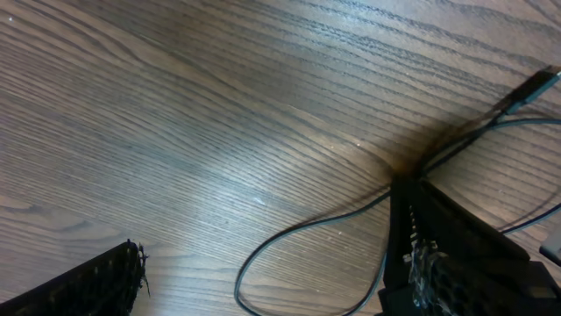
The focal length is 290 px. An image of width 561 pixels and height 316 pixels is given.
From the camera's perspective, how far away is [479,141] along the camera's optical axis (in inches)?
8.44

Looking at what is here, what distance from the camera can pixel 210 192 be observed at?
0.228 meters

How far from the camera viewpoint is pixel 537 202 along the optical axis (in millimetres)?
245

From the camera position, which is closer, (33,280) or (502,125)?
(502,125)

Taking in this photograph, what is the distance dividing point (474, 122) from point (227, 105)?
179 millimetres

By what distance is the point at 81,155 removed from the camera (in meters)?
0.208

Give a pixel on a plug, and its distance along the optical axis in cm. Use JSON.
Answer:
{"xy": [533, 88], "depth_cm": 19.5}

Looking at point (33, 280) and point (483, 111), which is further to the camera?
point (33, 280)

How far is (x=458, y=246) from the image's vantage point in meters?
0.158

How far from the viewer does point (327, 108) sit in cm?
19.7

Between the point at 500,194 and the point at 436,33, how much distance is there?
155 millimetres

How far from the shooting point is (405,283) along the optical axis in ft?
0.575

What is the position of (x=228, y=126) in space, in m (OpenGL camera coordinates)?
(-0.038, 0.022, -0.202)

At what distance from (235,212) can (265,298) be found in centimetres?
11.5

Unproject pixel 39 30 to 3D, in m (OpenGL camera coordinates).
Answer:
(-0.143, 0.076, -0.167)

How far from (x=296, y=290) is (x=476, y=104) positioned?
231 mm

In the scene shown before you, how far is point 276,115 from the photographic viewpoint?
199mm

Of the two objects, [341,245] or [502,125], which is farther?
[341,245]
